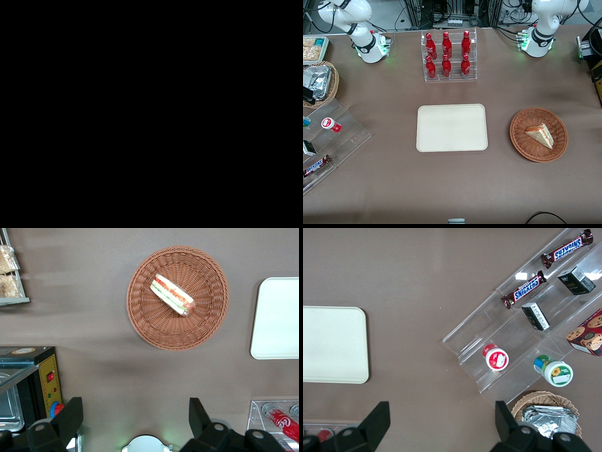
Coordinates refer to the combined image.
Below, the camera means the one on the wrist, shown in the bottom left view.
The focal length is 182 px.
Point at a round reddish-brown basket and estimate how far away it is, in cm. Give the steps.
Location: (140, 317)
Edge pixels: (144, 338), (211, 257)
Apparent size = sqrt((211 - 144)**2 + (338 - 257)**2) = 105 px
Physical size ~ 29.3 cm
Distance = focal length * physical size / apparent size = 182 * 29.3 / 105 = 50.8 cm
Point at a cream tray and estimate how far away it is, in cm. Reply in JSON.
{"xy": [275, 317], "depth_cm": 58.5}
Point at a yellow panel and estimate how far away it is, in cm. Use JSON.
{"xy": [44, 377], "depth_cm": 53.7}
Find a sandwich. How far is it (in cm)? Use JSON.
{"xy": [172, 294], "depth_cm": 47.6}
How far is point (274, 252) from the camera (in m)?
0.539
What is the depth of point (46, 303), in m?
0.572
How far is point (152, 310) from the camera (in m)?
0.571
